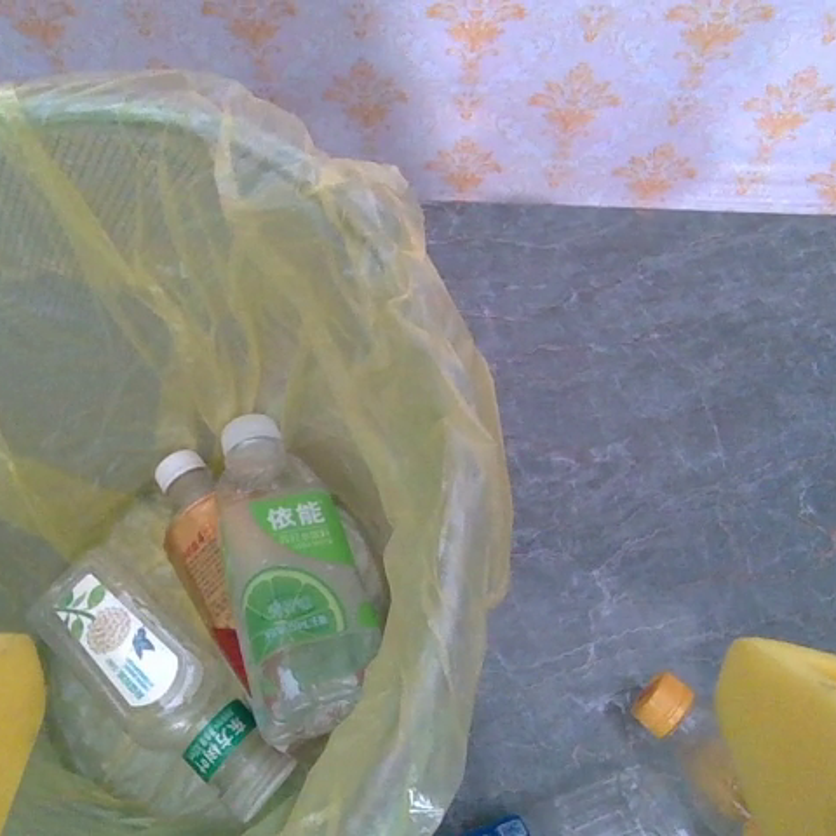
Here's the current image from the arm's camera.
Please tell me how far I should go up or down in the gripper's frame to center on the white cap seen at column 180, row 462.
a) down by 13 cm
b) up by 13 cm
a) down by 13 cm
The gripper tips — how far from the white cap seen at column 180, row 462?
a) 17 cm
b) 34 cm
b) 34 cm
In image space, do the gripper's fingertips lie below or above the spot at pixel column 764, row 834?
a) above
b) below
a) above
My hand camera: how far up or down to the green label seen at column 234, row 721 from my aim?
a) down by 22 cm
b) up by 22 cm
a) down by 22 cm
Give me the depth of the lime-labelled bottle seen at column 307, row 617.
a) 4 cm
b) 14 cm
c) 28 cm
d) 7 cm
c) 28 cm
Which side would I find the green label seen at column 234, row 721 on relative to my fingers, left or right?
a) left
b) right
a) left
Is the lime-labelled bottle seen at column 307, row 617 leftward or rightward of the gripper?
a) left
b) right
a) left
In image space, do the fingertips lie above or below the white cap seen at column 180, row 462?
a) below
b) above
a) below
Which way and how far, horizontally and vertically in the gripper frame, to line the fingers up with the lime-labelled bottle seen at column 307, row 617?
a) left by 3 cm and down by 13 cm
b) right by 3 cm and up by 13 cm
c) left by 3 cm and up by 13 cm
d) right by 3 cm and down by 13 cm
a) left by 3 cm and down by 13 cm
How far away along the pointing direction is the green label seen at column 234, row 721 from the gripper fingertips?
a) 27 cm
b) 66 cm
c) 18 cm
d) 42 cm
c) 18 cm
